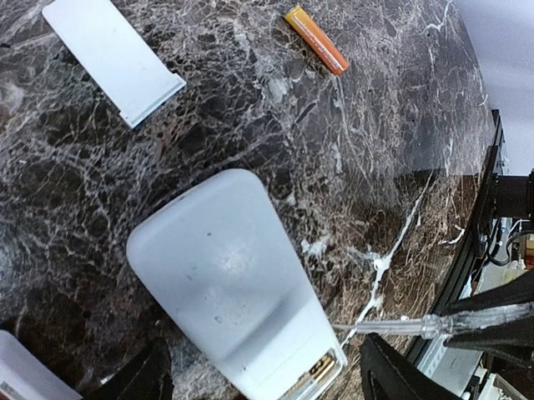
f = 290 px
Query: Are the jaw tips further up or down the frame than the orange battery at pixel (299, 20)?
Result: In the frame, the jaw tips appear further down.
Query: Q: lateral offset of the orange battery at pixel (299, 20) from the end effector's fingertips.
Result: It's 0.016 meters right.
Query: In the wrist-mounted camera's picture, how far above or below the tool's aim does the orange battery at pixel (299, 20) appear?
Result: Just 0.119 meters up.
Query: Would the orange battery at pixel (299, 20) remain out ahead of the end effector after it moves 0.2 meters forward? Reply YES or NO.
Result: NO
